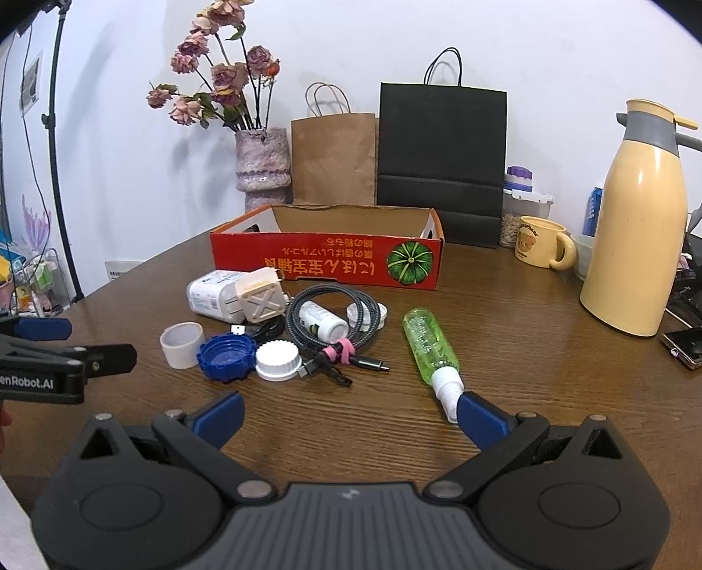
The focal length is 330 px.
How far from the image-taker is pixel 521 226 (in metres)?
0.538

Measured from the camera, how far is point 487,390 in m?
0.256

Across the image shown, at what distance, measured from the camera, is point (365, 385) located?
0.265 meters

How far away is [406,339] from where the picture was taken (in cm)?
32.4

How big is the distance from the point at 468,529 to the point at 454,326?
0.317 m

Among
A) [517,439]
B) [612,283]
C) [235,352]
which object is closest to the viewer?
[517,439]

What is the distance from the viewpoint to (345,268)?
430 millimetres

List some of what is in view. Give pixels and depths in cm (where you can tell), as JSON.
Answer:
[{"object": "red cardboard box", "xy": [327, 263], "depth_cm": 43.1}, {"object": "green spray bottle", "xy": [432, 347], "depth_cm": 25.9}, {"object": "phone", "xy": [685, 344]}]

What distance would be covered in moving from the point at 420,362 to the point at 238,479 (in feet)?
0.717

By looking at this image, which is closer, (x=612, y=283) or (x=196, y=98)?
(x=612, y=283)

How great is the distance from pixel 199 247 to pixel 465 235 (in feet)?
1.825

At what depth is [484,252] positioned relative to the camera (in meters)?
0.583

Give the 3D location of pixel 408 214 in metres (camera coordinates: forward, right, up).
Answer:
(0.593, 0.106, 0.195)

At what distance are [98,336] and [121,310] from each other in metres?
0.069

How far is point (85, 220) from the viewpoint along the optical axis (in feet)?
3.470

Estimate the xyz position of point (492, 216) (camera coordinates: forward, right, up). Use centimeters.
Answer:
(58.4, 27.7, 20.0)

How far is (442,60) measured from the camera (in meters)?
0.545

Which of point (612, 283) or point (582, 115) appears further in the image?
point (582, 115)
